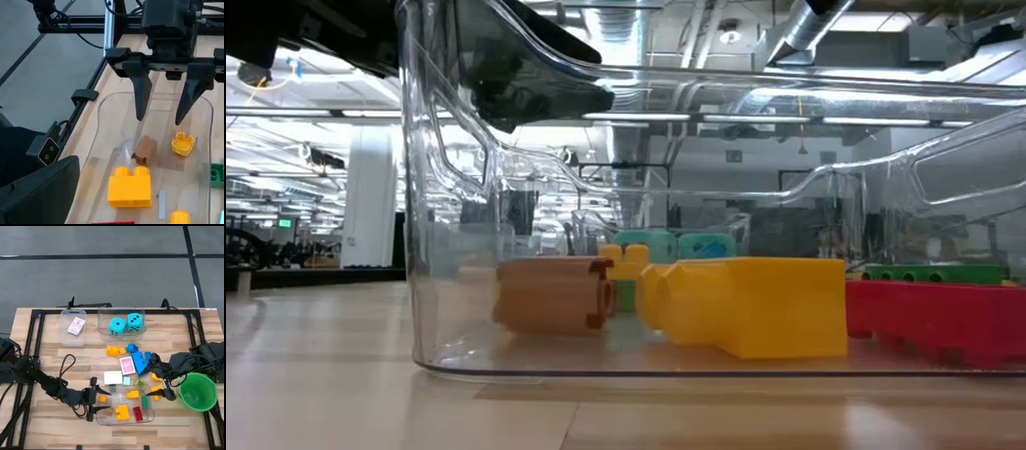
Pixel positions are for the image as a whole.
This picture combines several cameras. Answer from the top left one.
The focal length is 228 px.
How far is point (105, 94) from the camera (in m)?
0.525
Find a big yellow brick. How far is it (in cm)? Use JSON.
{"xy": [129, 188], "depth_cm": 33.7}
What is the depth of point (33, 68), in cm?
207.0
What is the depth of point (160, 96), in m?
0.495
